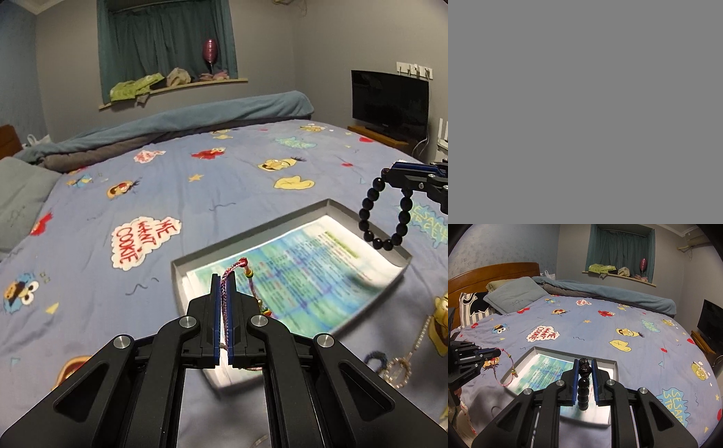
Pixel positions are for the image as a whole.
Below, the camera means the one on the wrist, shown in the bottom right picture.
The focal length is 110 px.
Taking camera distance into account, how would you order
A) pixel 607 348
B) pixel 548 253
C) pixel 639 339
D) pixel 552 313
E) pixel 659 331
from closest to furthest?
1. pixel 607 348
2. pixel 639 339
3. pixel 659 331
4. pixel 552 313
5. pixel 548 253

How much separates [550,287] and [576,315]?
0.791 meters

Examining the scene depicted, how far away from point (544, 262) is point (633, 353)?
7.245 feet

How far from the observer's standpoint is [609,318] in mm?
689

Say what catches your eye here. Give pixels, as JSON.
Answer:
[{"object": "pink cord bracelet", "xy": [503, 367]}]

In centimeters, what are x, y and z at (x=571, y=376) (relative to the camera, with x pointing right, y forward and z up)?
(-1.1, 8.5, -3.3)

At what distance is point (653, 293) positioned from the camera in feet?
5.853

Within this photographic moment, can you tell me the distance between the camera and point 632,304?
1007 millimetres

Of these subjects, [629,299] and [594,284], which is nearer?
[629,299]

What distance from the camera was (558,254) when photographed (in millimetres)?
1885

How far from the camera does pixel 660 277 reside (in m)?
1.523

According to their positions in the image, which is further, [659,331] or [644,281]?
[644,281]

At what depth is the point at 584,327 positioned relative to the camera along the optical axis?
1.839ft

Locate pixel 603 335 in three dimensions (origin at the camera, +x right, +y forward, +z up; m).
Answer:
(0.090, 0.500, 0.007)

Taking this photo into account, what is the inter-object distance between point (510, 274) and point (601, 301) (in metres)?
1.278

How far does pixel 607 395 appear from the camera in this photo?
0.063m

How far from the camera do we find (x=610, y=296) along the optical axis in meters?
1.067

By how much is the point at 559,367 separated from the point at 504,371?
0.199 metres
